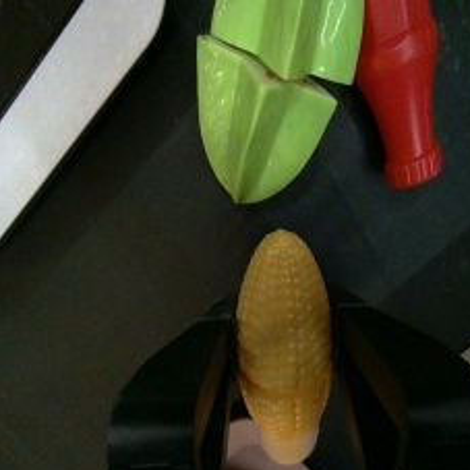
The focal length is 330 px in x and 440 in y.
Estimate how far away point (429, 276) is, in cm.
15.9
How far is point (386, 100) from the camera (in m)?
0.121
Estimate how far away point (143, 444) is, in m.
0.070
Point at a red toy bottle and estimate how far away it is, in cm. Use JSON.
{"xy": [404, 85], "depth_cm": 11.7}
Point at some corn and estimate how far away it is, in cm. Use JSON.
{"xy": [284, 292], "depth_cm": 11.5}
